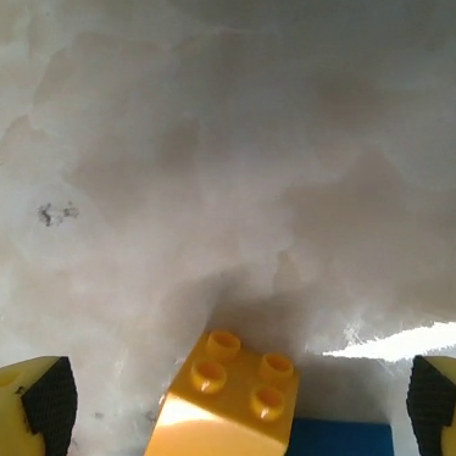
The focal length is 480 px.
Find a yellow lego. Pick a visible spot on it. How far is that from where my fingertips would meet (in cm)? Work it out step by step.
Where the fingertips would meet: at (243, 380), depth ~ 9.3 cm
Yellow lego: at (222, 428), depth ~ 11.3 cm
Forward = object depth - fingertip depth = 11.3 - 9.3 = 2.0 cm
Right of the fingertips ~ -0.5 cm
Down from the fingertips ~ 1.9 cm
Straight-line distance = sqrt(forward**2 + right**2 + down**2) = sqrt(2.0**2 + (-0.5)**2 + 1.9**2) = 2.8 cm
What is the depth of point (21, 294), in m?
0.159
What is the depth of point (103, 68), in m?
0.137
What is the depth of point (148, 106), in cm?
13.6
